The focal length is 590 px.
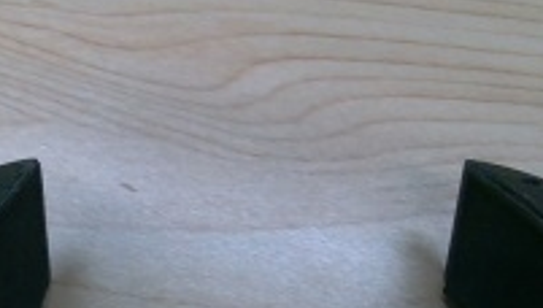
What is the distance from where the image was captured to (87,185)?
110mm

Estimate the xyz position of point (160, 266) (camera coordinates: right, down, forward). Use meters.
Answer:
(-0.020, 0.020, 0.104)

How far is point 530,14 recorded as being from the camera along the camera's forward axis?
0.142 meters

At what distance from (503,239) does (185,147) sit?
0.060 meters

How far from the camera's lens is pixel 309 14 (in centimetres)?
13.7

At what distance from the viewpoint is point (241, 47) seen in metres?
0.130

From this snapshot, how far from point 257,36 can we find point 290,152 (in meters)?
0.030

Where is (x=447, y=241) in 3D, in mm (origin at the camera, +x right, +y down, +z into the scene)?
(32, 16, 112)

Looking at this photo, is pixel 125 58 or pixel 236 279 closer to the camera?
pixel 236 279

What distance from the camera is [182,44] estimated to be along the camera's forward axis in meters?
0.129

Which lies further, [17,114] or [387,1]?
[387,1]

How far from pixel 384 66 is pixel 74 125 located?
67 millimetres

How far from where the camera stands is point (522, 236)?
7.9 cm

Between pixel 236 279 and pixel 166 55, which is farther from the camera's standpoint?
pixel 166 55

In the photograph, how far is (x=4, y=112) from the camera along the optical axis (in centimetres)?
11.7

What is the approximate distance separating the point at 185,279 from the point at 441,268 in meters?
0.046

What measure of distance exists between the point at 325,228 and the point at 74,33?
0.070 meters

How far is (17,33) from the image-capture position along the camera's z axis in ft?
0.416

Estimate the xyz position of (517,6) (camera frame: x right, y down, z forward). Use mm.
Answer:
(55, -34, 143)

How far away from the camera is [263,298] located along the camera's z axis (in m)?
0.103
